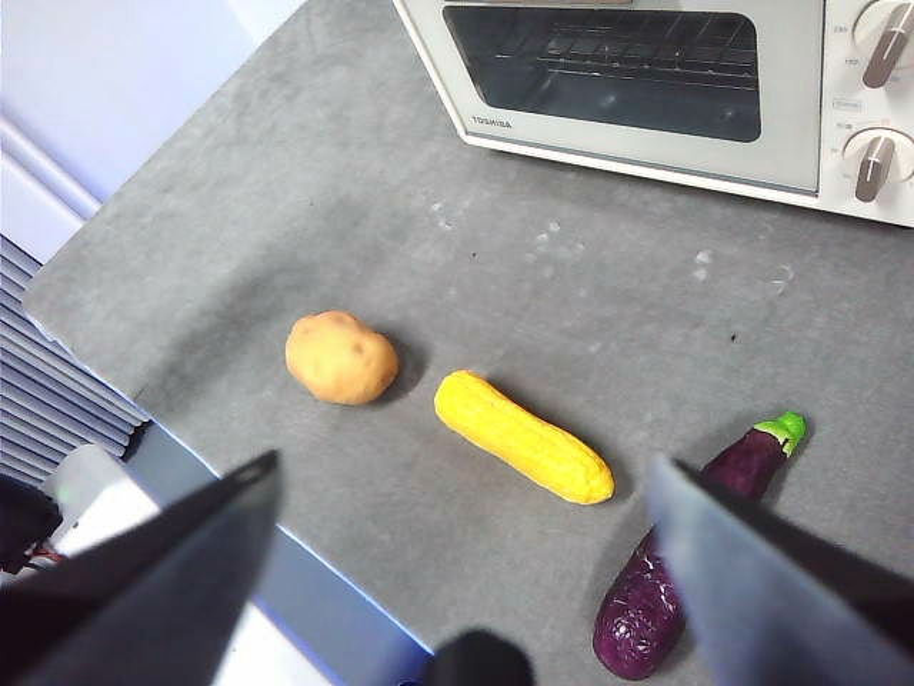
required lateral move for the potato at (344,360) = Left.
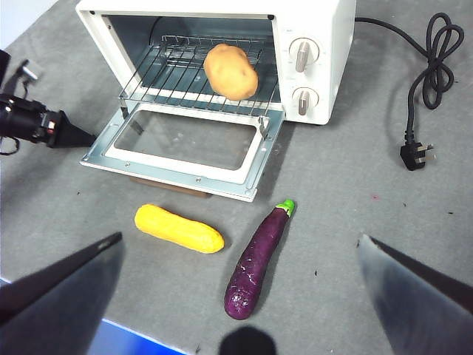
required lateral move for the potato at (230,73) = Left.
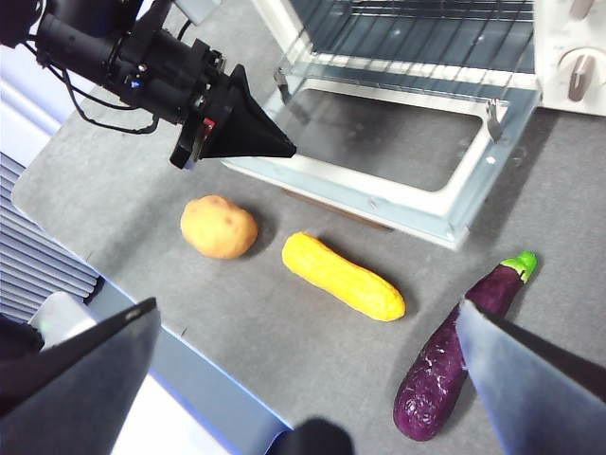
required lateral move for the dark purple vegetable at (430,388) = Right.
